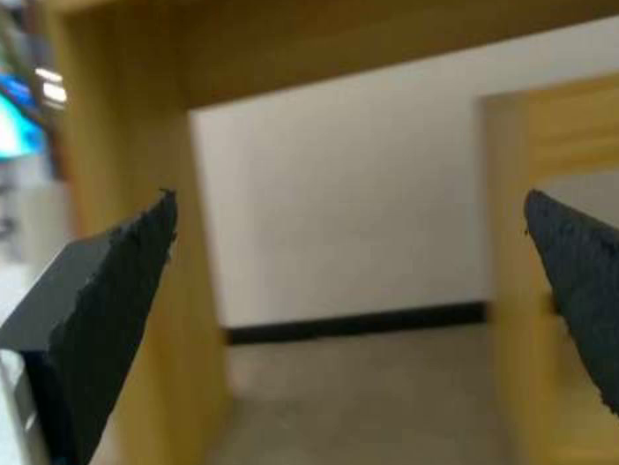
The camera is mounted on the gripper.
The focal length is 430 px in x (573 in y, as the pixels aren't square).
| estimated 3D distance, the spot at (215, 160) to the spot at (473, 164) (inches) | 30 |
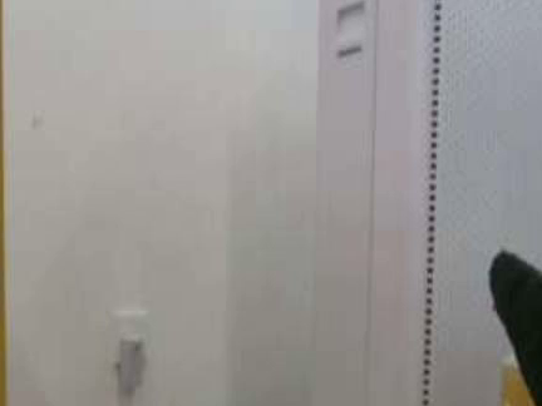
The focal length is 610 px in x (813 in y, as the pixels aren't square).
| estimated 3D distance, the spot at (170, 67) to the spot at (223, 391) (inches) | 24 |
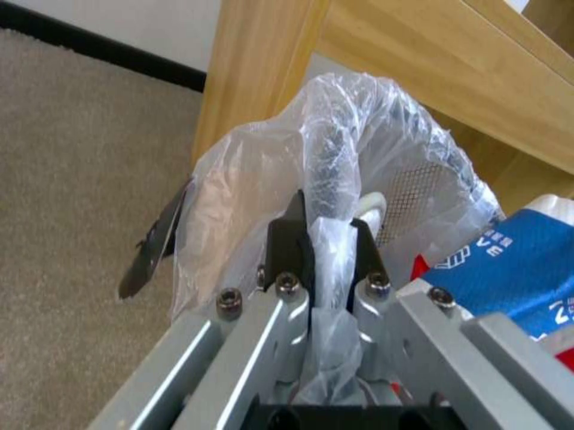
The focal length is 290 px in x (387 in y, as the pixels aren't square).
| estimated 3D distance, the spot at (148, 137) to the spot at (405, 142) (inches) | 26 |
